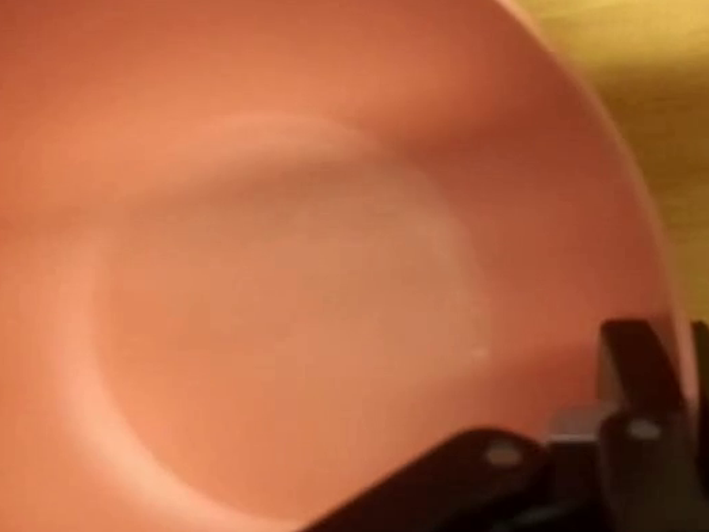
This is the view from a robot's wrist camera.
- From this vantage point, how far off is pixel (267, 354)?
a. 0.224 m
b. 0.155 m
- a. 0.224 m
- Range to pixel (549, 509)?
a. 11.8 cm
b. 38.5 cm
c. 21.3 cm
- a. 11.8 cm
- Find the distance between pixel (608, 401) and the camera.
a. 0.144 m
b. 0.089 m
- a. 0.144 m
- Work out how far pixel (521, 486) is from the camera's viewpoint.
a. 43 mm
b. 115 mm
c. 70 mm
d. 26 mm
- b. 115 mm
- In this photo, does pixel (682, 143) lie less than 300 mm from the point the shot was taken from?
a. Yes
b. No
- a. Yes
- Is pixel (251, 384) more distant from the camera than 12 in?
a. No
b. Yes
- a. No
